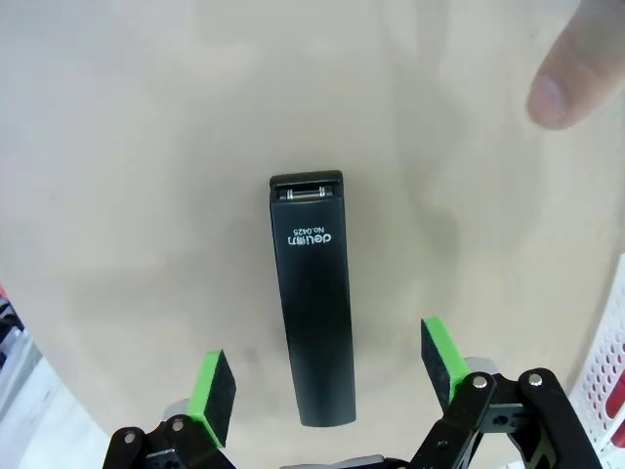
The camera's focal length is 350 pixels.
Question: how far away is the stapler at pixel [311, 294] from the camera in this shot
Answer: Roughly 5.4 inches.

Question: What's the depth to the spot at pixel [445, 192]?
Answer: The depth is 6.4 inches.

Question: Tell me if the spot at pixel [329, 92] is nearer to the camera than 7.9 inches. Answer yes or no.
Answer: yes

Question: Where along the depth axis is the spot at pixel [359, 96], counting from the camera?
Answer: Maybe 5.6 inches.

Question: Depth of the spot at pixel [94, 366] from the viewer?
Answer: I'd estimate 8.4 inches.

